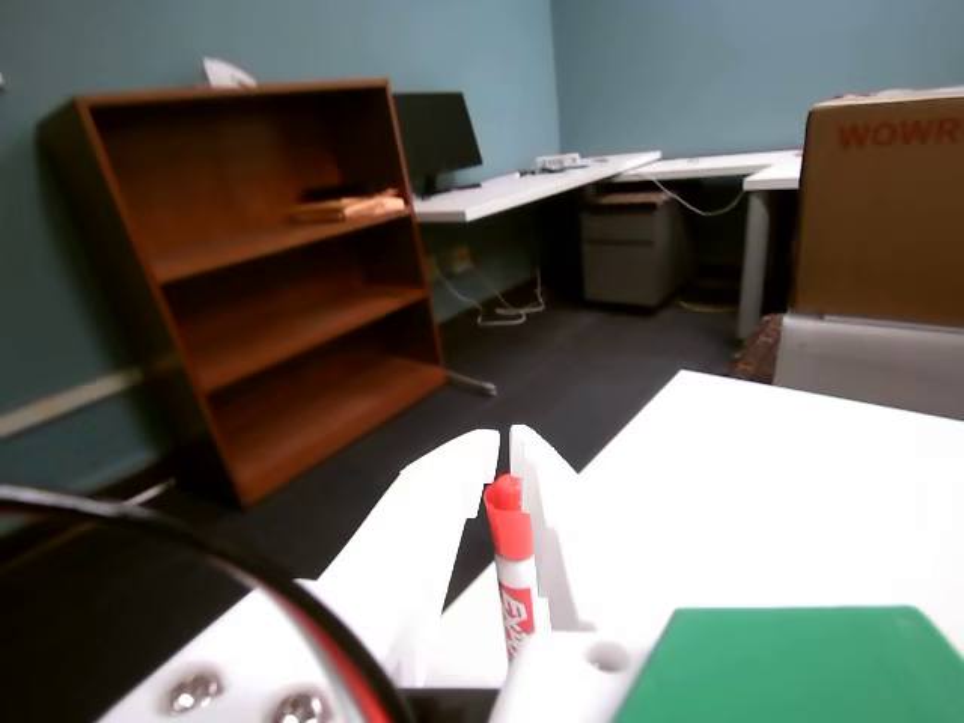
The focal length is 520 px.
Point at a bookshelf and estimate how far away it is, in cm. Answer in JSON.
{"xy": [271, 271], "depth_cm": 159.7}
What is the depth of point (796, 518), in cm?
33.2
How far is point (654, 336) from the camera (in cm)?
189.5
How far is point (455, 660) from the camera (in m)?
0.269
